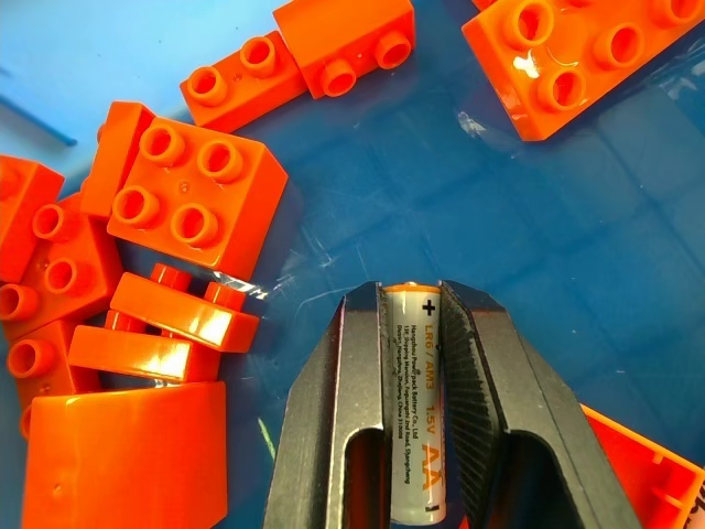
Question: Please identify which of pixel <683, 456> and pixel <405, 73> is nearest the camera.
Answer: pixel <683, 456>

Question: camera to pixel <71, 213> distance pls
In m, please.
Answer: 0.115

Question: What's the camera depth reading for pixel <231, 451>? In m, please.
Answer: 0.110

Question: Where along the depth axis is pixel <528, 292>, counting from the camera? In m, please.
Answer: 0.108

